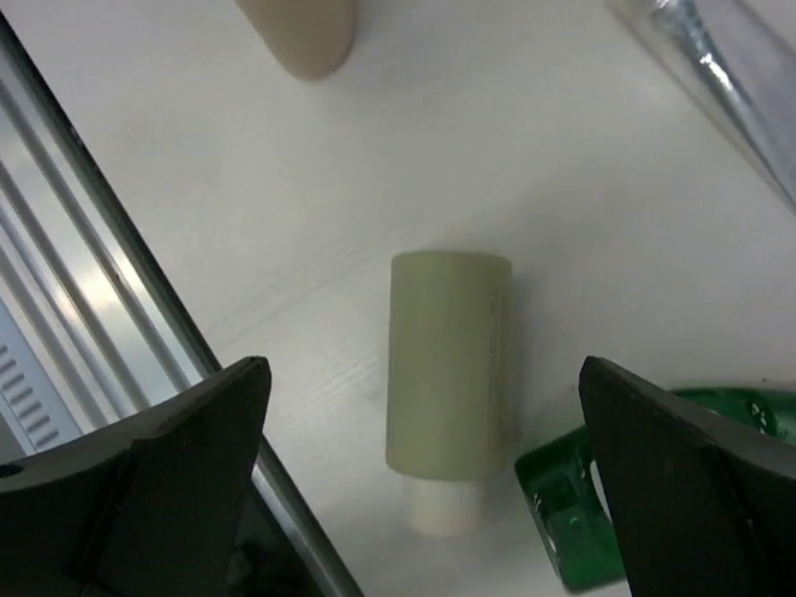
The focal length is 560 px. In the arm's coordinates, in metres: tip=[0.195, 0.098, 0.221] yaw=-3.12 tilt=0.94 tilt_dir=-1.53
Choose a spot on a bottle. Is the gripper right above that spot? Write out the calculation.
Bottle: pixel (559, 478)
Spot straight below the gripper: (432, 353)
Error right in the image ≈ 0.071 m
Error up in the image ≈ -0.073 m
Image right, in the arm's axes = (cos(yaw), sin(yaw)) = (cos(-3.12), sin(-3.12)) = (-1.000, -0.022)
Image up, in the arm's axes = (-sin(yaw), cos(yaw)) = (0.022, -1.000)
Move = error right · image right + error up · image up = 0.071 · (-1.000, -0.022) + (-0.073) · (0.022, -1.000) = (-0.073, 0.071) m
Goal = tip + move = (0.195, 0.098) + (-0.073, 0.071) = (0.122, 0.169) m
Length of the move = √((-0.073)² + 0.071²) = 0.102 m
Lined up (within 0.02 m)? 0.102 ≥ 0.02, so no
